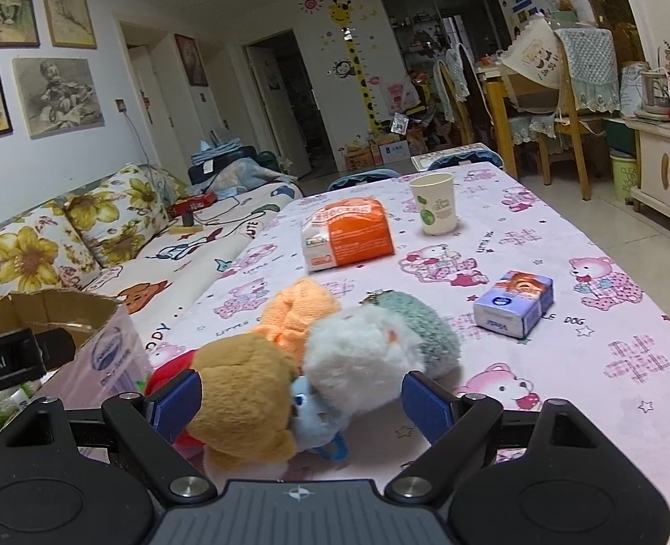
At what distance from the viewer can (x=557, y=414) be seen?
0.081 m

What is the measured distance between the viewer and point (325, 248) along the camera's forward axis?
1.690 feet

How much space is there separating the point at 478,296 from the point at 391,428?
0.178 meters

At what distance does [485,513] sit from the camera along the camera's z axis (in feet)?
0.163

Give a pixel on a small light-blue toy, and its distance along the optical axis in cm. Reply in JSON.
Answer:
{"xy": [314, 416], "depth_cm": 21.5}

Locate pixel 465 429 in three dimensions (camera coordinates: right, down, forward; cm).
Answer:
(3.0, 3.5, 8.0)

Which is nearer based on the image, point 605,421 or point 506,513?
point 506,513

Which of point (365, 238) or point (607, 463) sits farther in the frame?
point (365, 238)

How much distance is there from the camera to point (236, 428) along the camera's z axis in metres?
0.182

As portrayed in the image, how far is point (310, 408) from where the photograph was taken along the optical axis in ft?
0.709

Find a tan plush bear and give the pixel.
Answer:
[243,400]

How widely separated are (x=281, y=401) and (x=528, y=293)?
0.229 m

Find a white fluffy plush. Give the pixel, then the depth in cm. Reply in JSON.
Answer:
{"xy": [354, 355], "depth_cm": 20.7}

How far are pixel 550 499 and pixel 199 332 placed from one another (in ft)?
1.464

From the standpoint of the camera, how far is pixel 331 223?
0.517m

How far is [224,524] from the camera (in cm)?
4.7

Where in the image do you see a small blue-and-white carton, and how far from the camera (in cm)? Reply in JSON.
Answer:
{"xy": [513, 302], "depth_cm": 30.4}

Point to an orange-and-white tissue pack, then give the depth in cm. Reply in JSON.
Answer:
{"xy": [349, 238], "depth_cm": 50.9}

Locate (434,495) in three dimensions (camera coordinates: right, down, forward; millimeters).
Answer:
(18, 37, 58)

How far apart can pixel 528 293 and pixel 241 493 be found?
31.5cm

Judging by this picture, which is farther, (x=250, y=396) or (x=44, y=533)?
(x=250, y=396)

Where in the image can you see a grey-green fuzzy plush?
[420,318]

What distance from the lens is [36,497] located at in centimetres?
4.2
